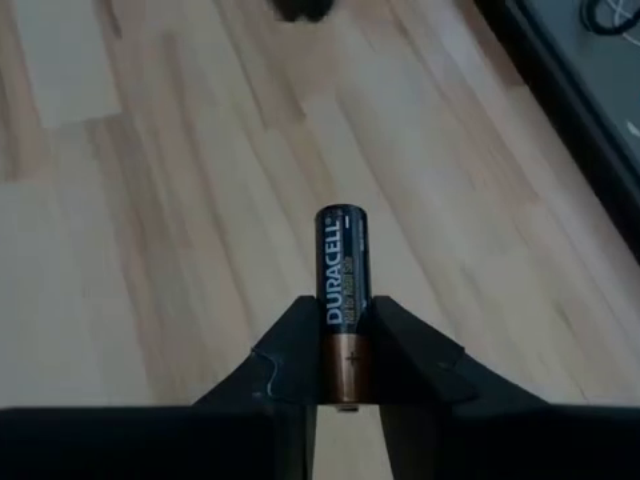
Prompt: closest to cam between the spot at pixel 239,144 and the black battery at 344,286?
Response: the black battery at 344,286

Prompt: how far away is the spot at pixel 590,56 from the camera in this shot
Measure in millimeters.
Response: 1599 millimeters

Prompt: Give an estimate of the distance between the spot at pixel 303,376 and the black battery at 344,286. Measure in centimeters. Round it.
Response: 4 centimeters

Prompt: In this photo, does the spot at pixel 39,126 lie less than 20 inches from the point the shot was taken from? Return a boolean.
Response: true

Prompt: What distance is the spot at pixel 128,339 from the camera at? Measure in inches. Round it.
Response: 8 inches

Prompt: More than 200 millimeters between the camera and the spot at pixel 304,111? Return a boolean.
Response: true

